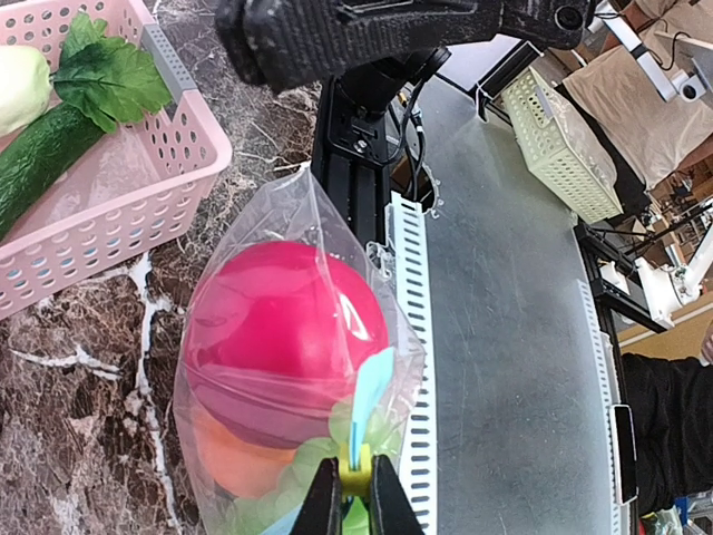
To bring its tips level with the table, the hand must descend 14.5 centimeters.
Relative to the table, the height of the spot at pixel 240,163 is 0.0 centimeters.
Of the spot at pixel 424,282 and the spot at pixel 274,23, the spot at pixel 424,282 is lower.
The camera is 23.8 centimeters above the table.
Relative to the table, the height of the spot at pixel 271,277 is 13.9 centimeters.
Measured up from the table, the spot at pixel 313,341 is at 14.5 centimeters.
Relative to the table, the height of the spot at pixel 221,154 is 8.2 centimeters.
